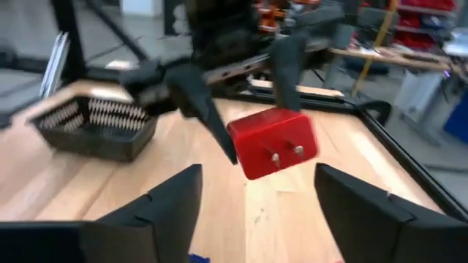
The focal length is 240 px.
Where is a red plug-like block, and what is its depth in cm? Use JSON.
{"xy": [272, 134], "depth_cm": 13.5}
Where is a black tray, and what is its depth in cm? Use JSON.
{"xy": [96, 127], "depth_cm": 41.7}
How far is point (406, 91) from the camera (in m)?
2.912
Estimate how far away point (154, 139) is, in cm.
41.4
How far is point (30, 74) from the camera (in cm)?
58.5
